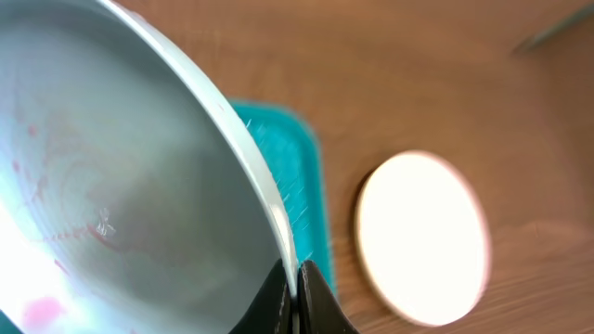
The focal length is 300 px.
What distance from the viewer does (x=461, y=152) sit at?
0.446 meters

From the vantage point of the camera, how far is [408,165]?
369 mm

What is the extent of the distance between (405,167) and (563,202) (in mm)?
386

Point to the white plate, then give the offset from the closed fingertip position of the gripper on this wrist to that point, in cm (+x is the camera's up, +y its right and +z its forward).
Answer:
(422, 236), offset (-4.9, 15.3, 26.2)

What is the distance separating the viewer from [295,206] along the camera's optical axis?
0.977 ft

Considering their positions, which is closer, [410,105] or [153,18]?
[153,18]

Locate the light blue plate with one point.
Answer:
[110, 186]

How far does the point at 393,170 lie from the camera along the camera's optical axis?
357 millimetres

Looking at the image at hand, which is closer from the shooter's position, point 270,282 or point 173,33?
point 270,282

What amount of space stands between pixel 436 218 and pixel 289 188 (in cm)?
20.3

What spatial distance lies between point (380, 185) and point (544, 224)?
34.4 centimetres

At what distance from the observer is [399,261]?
0.330 metres

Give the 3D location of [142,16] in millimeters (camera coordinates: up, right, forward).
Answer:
(146, -149, 292)

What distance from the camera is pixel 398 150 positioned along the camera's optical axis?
38.8 cm

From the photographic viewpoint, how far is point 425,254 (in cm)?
35.0

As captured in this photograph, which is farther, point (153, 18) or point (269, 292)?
point (153, 18)

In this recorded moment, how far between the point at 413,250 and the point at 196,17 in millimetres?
352

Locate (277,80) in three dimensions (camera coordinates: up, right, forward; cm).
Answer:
(9.6, -1.8, 34.0)

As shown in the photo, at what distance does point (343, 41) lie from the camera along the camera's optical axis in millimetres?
408
